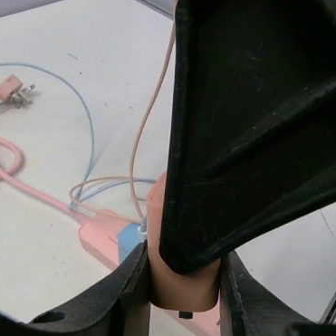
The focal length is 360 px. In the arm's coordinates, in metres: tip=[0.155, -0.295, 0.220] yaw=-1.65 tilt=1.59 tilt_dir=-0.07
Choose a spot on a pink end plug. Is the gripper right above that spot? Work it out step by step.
Pink end plug: at (10, 87)
Going straight down, the gripper lands at: (189, 253)
Error right in the image ~ -0.230 m
Error up in the image ~ 0.339 m
Image right, in the arm's axes = (cos(yaw), sin(yaw)) = (cos(-1.65), sin(-1.65)) = (-0.079, -0.997)
Image up, in the arm's axes = (-sin(yaw), cos(yaw)) = (0.997, -0.079)
Move = error right * image right + error up * image up = -0.230 * (-0.079, -0.997) + 0.339 * (0.997, -0.079) = (0.356, 0.203) m
New position = tip + move = (0.155, -0.295) + (0.356, 0.203) = (0.511, -0.092) m
Distance to move = sqrt(0.356**2 + 0.203**2) = 0.410 m
Lined up (within 0.02 m)? 0.410 >= 0.02, so no
